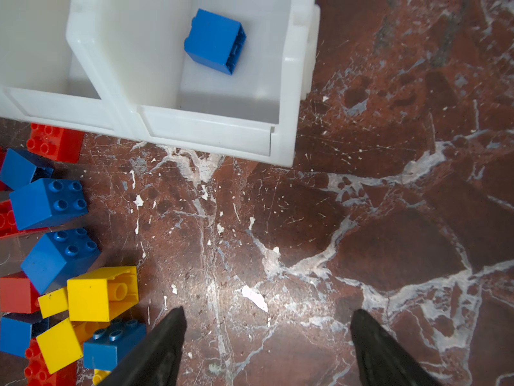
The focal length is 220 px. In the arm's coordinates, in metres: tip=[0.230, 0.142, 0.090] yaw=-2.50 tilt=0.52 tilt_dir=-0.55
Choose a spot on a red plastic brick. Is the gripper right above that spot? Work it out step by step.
Red plastic brick: pixel (53, 142)
Going straight down, the gripper lands at: (284, 262)
Offset right in the image ~ -0.206 m
Offset up in the image ~ 0.097 m
Image right, in the arm's axes = (cos(yaw), sin(yaw)) = (cos(-2.50), sin(-2.50)) = (-0.801, -0.598)
Image up, in the arm's axes = (-sin(yaw), cos(yaw)) = (0.598, -0.801)
Move = offset right * image right + offset up * image up = -0.206 * (-0.801, -0.598) + 0.097 * (0.598, -0.801) = (0.223, 0.045) m
Goal = tip + move = (0.230, 0.142) + (0.223, 0.045) = (0.453, 0.187) m
Distance to move = sqrt(0.223**2 + 0.045**2) = 0.227 m
Lined up (within 0.02 m)? 0.227 >= 0.02, so no
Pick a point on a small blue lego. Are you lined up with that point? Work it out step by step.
Small blue lego: pixel (64, 253)
Going straight down, the gripper lands at: (284, 262)
Offset right in the image ~ -0.182 m
Offset up in the image ~ 0.005 m
Image right, in the arm's axes = (cos(yaw), sin(yaw)) = (cos(-2.50), sin(-2.50)) = (-0.801, -0.598)
Image up, in the arm's axes = (-sin(yaw), cos(yaw)) = (0.598, -0.801)
Move = offset right * image right + offset up * image up = -0.182 * (-0.801, -0.598) + 0.005 * (0.598, -0.801) = (0.149, 0.105) m
Goal = tip + move = (0.230, 0.142) + (0.149, 0.105) = (0.379, 0.247) m
Distance to move = sqrt(0.149**2 + 0.105**2) = 0.182 m
Lined up (within 0.02 m)? 0.182 >= 0.02, so no
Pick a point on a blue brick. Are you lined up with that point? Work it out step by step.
Blue brick: pixel (113, 341)
Going straight down, the gripper lands at: (284, 262)
Offset right in the image ~ -0.134 m
Offset up in the image ~ -0.058 m
Image right, in the arm's axes = (cos(yaw), sin(yaw)) = (cos(-2.50), sin(-2.50)) = (-0.801, -0.598)
Image up, in the arm's axes = (-sin(yaw), cos(yaw)) = (0.598, -0.801)
Move = offset right * image right + offset up * image up = -0.134 * (-0.801, -0.598) + (-0.058) * (0.598, -0.801) = (0.073, 0.127) m
Goal = tip + move = (0.230, 0.142) + (0.073, 0.127) = (0.303, 0.269) m
Distance to move = sqrt(0.073**2 + 0.127**2) = 0.146 m
Lined up (within 0.02 m)? 0.146 >= 0.02, so no
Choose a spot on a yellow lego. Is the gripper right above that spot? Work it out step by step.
Yellow lego: pixel (102, 292)
Going straight down, the gripper lands at: (284, 262)
Offset right in the image ~ -0.141 m
Offset up in the image ~ -0.021 m
Image right, in the arm's axes = (cos(yaw), sin(yaw)) = (cos(-2.50), sin(-2.50)) = (-0.801, -0.598)
Image up, in the arm's axes = (-sin(yaw), cos(yaw)) = (0.598, -0.801)
Move = offset right * image right + offset up * image up = -0.141 * (-0.801, -0.598) + (-0.021) * (0.598, -0.801) = (0.100, 0.101) m
Goal = tip + move = (0.230, 0.142) + (0.100, 0.101) = (0.330, 0.243) m
Distance to move = sqrt(0.100**2 + 0.101**2) = 0.142 m
Lined up (within 0.02 m)? 0.142 >= 0.02, so no
